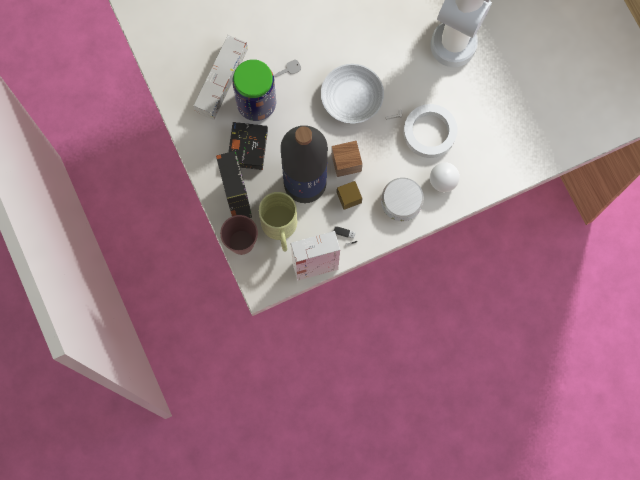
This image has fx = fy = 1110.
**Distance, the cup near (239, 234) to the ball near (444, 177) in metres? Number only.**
0.43

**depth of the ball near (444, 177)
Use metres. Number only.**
2.23

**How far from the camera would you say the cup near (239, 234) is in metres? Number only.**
2.26

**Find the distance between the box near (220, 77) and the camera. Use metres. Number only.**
2.30

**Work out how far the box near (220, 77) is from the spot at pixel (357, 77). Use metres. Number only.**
0.29

